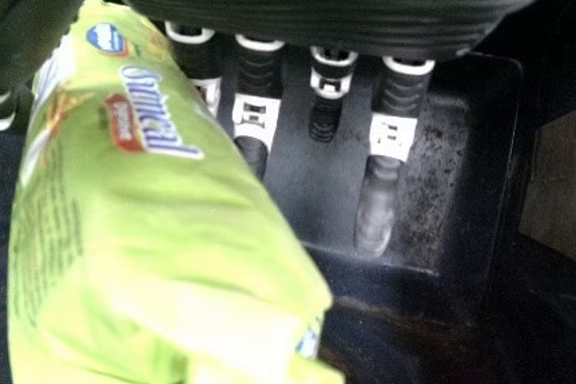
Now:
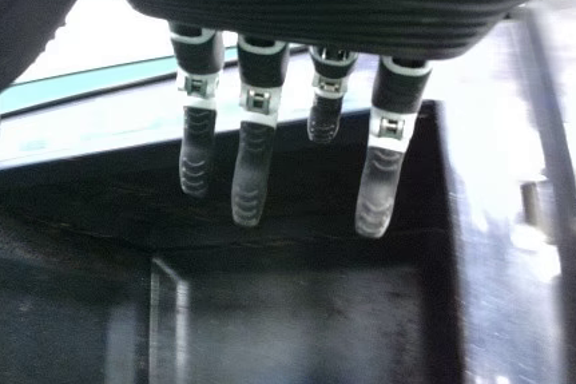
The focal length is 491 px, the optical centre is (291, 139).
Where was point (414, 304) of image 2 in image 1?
[458, 152]
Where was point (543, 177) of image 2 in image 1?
out of view
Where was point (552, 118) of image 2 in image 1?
out of view
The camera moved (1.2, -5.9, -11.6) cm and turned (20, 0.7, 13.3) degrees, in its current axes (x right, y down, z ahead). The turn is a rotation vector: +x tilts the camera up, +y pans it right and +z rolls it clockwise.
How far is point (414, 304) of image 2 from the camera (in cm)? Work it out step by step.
Match in image 1: (458, 152)
Lens distortion: too large to triangulate
Depth ≈ 44.7 cm
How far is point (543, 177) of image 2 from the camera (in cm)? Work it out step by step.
Match in image 1: out of view, so can't triangulate
Depth ≈ 16.6 cm
